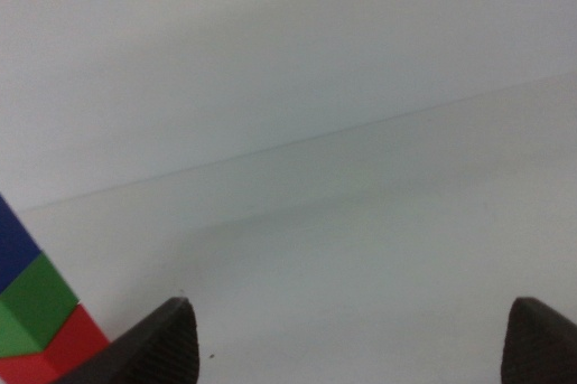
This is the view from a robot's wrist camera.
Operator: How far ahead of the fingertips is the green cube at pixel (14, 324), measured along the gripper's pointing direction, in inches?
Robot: 7.1 inches.
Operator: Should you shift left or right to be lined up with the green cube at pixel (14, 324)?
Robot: Left.
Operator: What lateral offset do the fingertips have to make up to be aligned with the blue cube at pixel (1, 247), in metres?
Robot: Left: 0.213 metres.
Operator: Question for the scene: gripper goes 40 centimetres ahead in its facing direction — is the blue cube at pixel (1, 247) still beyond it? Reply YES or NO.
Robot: NO.
